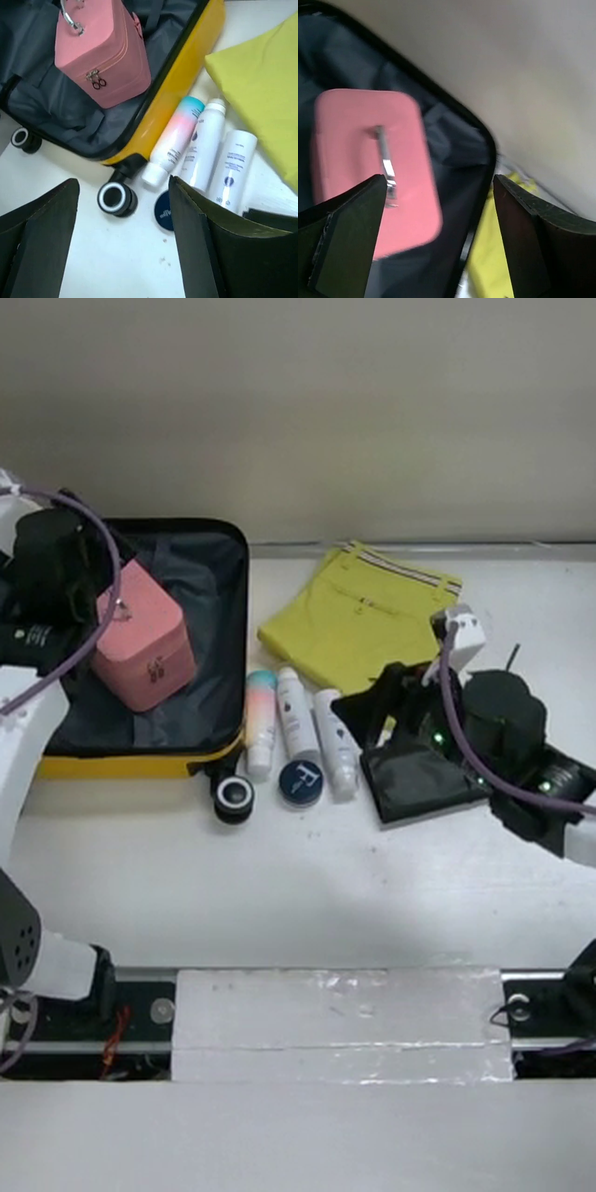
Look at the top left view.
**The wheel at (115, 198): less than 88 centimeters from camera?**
yes

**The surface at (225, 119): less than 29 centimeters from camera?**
no

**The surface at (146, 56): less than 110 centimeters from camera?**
yes

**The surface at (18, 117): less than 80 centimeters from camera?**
yes

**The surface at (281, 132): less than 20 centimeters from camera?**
no

